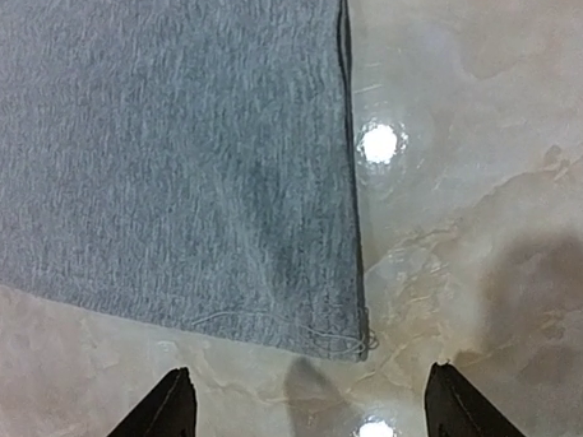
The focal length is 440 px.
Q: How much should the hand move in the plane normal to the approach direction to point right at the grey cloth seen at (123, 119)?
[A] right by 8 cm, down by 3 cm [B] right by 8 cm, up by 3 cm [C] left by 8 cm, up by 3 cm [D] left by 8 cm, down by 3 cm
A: C
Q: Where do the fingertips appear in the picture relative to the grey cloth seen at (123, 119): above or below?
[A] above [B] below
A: B
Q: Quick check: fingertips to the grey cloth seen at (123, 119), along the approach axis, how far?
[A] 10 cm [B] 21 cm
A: A
